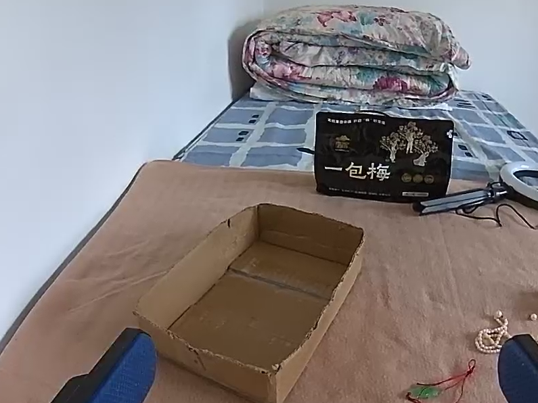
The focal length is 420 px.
Assuming grippers parked at each side edge of the image and the closer one picks things up, will the left gripper pick up the black snack bag at <364, 154>?

No.

If you stood beside the camera facing the same way as the lens, which side is the black snack bag at <364, 154> on, left or right?

Right.

